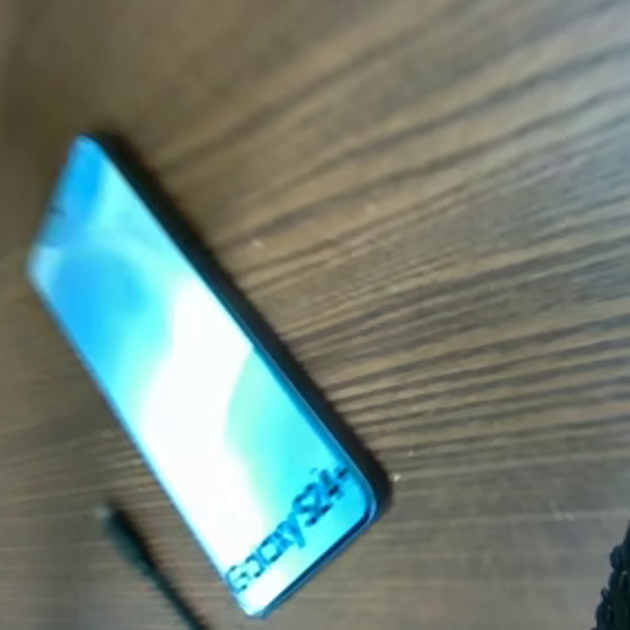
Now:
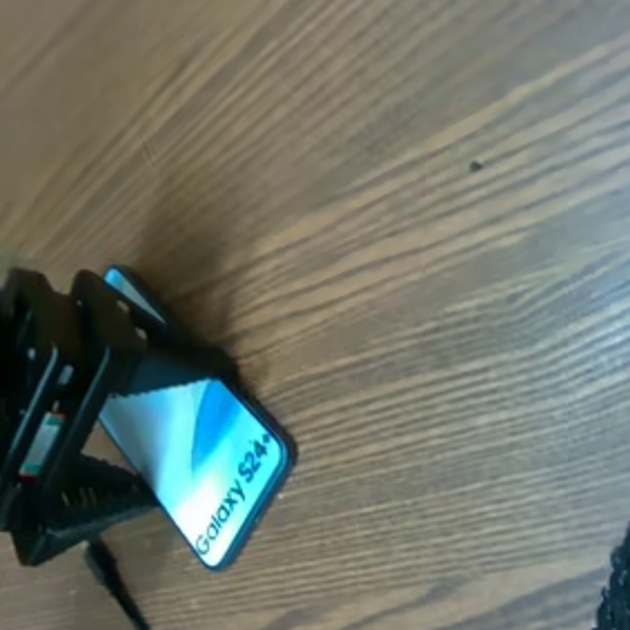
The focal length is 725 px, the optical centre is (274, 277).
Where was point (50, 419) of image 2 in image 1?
moved
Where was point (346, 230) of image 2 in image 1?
[493, 8]
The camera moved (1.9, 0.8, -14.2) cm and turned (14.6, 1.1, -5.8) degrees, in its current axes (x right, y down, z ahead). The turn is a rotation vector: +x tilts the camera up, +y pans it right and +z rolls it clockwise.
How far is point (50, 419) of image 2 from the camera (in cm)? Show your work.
Same point in image 1: it moved, so can't triangulate
Estimated depth ≈ 27.0 cm
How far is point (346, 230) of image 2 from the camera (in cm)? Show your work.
Same point in image 1: (493, 8)
Lens distortion: small
Without the rotation = (493, 8) rotated by (-14.6, -1.1, 5.8) degrees = (482, 225)
Shift in x = 482 - 346 = 136 px
Pixels from centre = 482 - 274 = 208 px
Depth = (focal length · move right - pixels from centre · move ahead) / shift = (725 · 1.9 - 208 · (-14.2)) / 136 = (1377.5 - (-2953.6)) / 136 = 4331.1 / 136 = 31.8 cm
